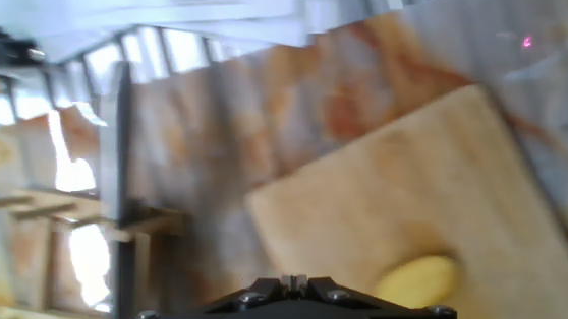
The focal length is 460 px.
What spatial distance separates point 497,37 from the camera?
41.0 cm

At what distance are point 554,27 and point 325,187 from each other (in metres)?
0.25

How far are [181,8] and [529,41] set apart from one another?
320 mm

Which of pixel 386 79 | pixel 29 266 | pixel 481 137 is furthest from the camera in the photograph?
pixel 29 266

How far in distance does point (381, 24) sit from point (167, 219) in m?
0.27

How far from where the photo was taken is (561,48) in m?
0.41

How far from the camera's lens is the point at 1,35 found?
44.5 centimetres

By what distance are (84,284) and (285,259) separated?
0.644 feet

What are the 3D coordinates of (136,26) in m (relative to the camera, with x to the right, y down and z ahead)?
(-0.139, -0.126, 0.445)

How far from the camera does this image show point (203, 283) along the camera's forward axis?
1.430ft

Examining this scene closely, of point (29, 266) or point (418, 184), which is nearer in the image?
point (418, 184)

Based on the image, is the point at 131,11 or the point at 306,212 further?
the point at 131,11

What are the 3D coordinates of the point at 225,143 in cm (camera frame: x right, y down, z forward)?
(-5.5, -1.5, 43.5)

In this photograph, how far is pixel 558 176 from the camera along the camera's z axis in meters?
0.41

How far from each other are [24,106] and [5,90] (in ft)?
0.08

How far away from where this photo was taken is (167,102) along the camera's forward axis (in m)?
0.44

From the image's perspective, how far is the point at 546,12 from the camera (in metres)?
0.41

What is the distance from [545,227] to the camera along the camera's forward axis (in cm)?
38.9

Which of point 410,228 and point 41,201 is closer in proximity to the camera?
point 410,228

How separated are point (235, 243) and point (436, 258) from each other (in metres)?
0.18

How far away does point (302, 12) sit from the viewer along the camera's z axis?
1.395 feet

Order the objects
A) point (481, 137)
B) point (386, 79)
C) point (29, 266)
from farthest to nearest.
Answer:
1. point (29, 266)
2. point (386, 79)
3. point (481, 137)

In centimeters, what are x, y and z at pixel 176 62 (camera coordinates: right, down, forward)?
(-10.1, -9.2, 44.1)
